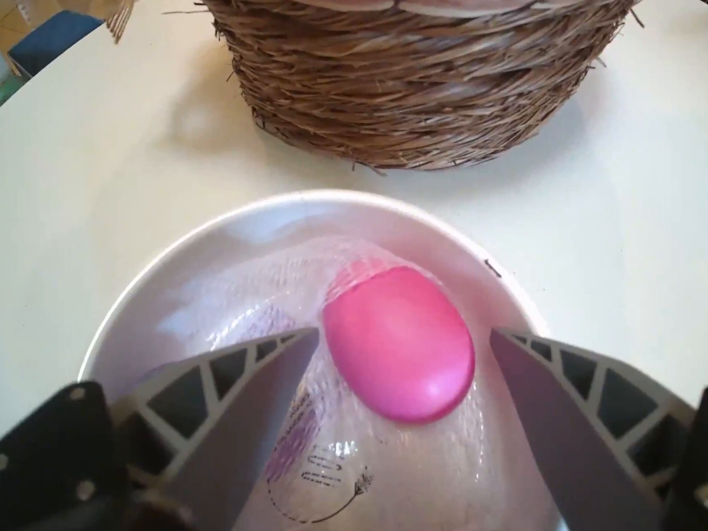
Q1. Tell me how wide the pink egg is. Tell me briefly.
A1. About 4.3 cm, judging by the image.

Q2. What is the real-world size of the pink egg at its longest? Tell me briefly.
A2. 6.2 cm end to end.

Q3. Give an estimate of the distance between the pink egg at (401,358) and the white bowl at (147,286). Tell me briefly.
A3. roughly 8.3 cm

